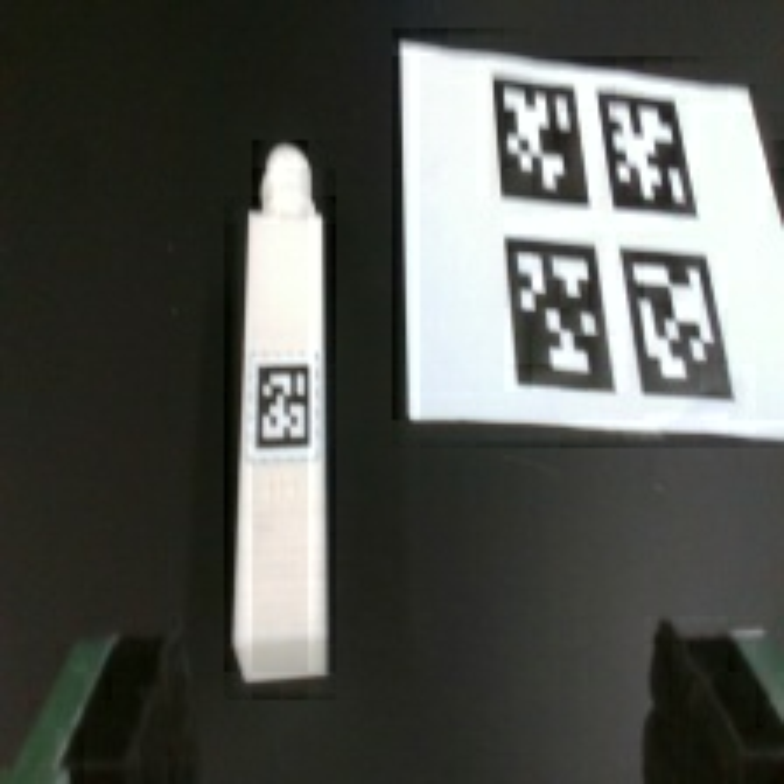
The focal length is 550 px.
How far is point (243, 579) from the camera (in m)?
0.19
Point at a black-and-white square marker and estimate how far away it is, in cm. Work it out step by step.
Location: (558, 330)
Edges: (511, 317), (599, 309)
Span in the image = sqrt((599 - 511)**2 + (317 - 309)**2) = 88 px
Real span ~ 4.5 cm
Depth = focal length * real span / span in the image = 550 * 4.5 / 88 = 28.1 cm
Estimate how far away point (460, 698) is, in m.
0.22
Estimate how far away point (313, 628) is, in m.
0.19
